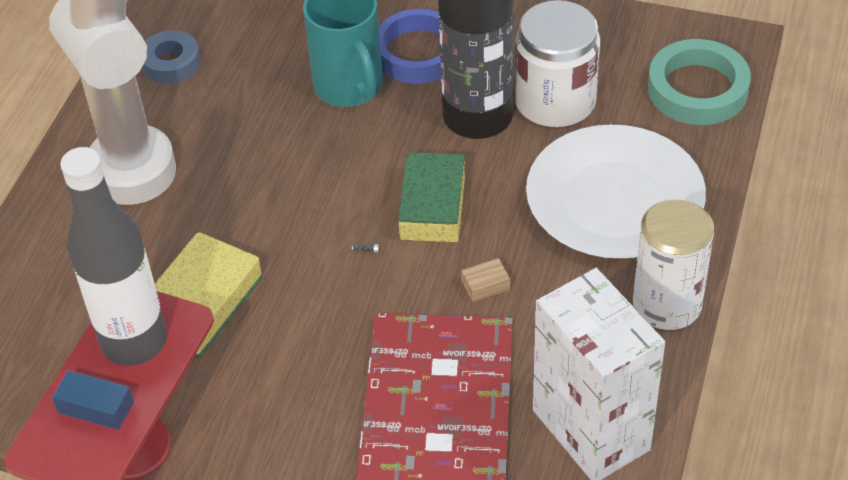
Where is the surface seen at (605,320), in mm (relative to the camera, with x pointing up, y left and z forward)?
(-67, -151, 1309)

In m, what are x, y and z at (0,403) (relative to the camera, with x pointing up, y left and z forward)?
(-0.154, 0.398, 1.481)

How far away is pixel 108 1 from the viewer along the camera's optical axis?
4.775 ft

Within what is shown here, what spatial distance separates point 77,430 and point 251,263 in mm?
274

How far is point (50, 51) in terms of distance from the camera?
2.857 m

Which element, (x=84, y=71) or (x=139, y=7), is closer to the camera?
(x=84, y=71)

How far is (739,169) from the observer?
1.635 metres

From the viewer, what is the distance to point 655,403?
1362 millimetres

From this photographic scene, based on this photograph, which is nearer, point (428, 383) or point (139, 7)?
point (428, 383)

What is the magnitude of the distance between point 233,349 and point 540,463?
0.317 meters

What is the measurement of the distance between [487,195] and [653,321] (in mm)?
234

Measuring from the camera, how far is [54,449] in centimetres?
132.6

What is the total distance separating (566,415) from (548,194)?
300 millimetres

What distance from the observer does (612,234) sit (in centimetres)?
158.0

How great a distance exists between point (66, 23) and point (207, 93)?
0.882ft

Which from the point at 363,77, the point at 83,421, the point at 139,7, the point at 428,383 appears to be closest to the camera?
the point at 83,421

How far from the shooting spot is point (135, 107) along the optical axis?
156.7 centimetres

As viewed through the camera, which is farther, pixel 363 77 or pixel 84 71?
pixel 363 77

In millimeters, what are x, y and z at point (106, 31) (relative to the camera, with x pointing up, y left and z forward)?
(194, 295, 1467)

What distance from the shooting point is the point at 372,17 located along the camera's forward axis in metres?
1.644

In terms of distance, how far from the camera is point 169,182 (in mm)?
1642

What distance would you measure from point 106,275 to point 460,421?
0.358 meters

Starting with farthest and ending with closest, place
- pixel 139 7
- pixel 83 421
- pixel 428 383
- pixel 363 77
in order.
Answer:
pixel 139 7 > pixel 363 77 > pixel 428 383 > pixel 83 421
